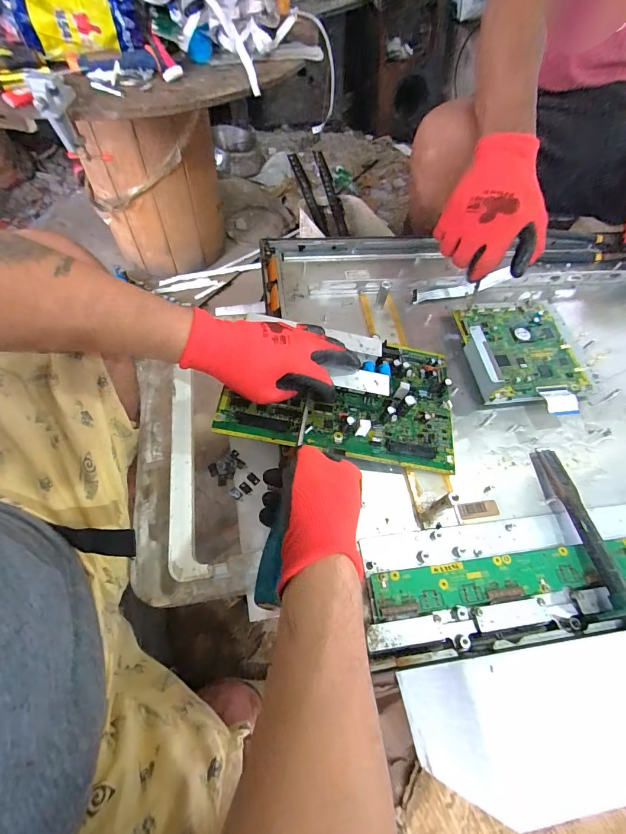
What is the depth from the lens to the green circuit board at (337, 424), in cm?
45.6
